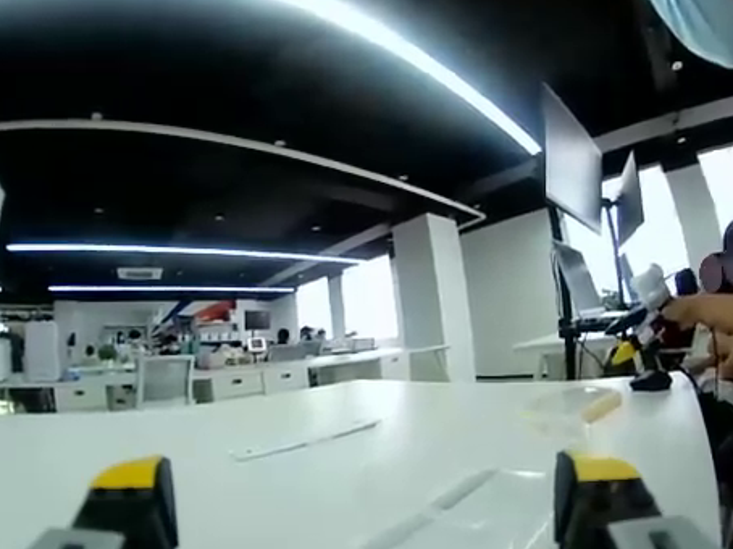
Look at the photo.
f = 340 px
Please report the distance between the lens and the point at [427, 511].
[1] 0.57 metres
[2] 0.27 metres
[2] 0.27 metres
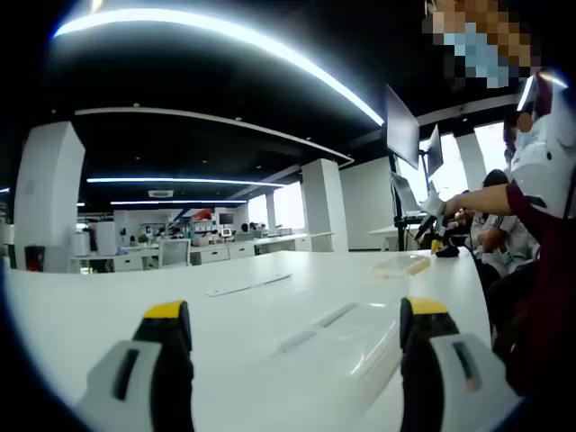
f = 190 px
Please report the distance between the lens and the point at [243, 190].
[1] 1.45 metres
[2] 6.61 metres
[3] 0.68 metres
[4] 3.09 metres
[2] 6.61 metres
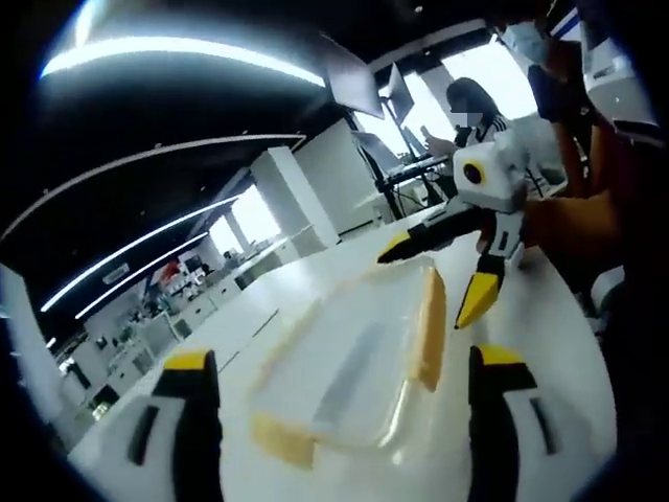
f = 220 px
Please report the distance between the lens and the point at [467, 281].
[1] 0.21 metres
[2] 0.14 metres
[1] 0.21 metres
